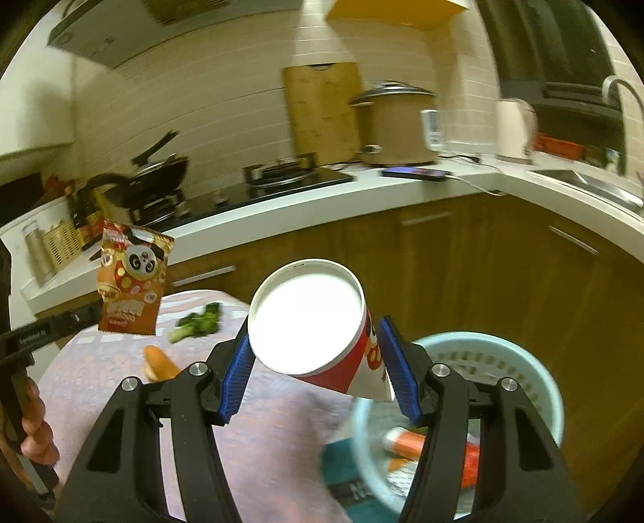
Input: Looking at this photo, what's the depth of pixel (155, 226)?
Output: 0.54 metres
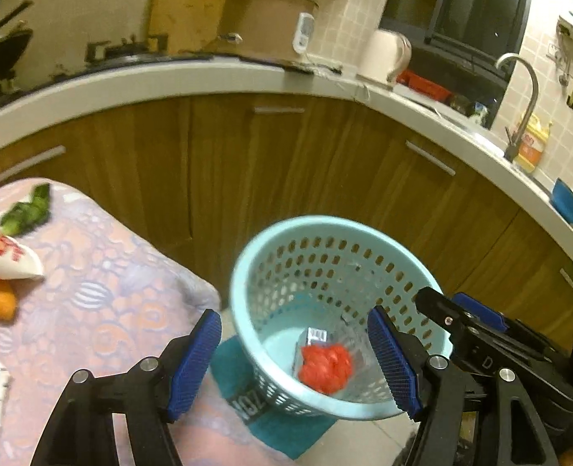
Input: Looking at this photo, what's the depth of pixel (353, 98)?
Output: 0.60 metres
